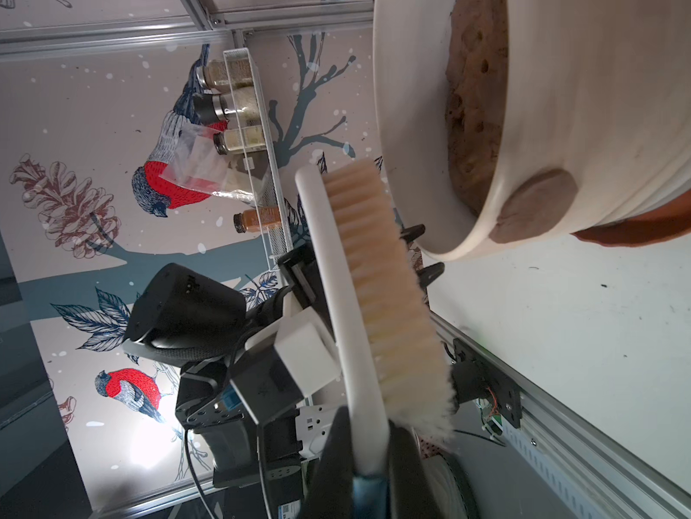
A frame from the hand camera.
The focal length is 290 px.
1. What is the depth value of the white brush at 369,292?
94 mm
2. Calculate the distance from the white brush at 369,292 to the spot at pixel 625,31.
119 mm
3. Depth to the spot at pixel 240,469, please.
429 mm
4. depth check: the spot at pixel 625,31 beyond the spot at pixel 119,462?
No
